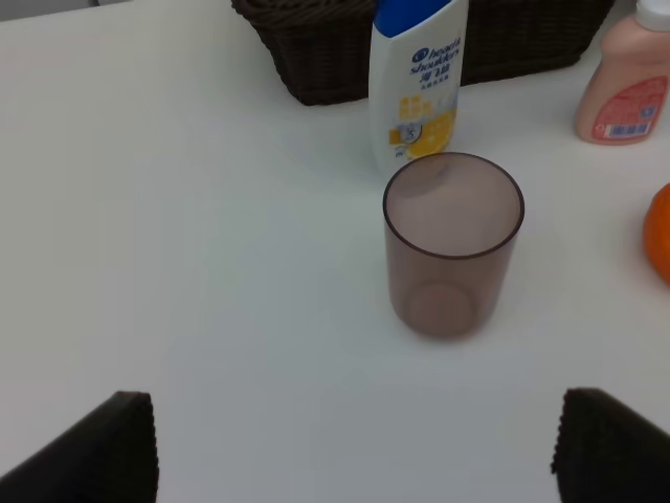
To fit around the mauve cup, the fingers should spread 67 mm.
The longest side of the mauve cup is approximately 111 mm.
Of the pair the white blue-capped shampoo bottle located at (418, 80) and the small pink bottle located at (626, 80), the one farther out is the small pink bottle.
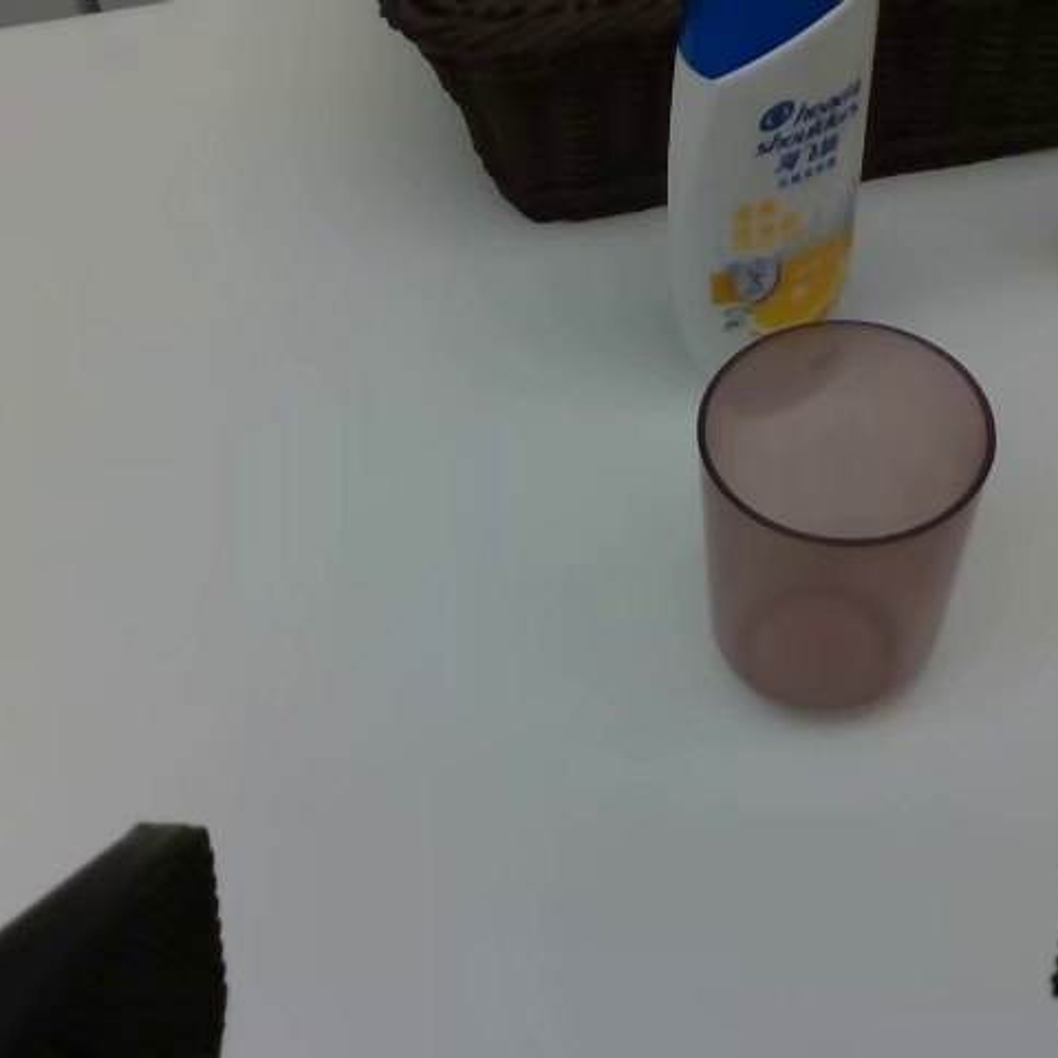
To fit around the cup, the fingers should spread 67 mm.
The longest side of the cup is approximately 110 mm.
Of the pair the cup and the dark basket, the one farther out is the dark basket.
